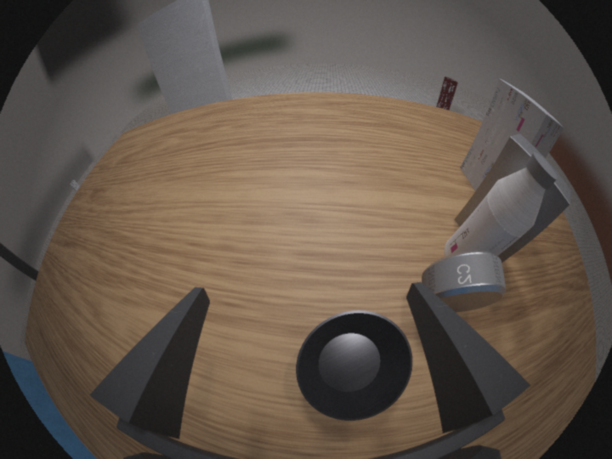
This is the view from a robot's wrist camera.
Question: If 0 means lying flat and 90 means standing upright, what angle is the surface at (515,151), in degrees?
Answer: 90

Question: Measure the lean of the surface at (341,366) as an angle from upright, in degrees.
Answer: 90

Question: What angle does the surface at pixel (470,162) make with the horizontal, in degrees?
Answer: 90

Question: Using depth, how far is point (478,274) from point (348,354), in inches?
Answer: 5

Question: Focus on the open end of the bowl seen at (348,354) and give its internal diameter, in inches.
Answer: 3

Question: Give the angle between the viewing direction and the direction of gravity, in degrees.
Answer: 32

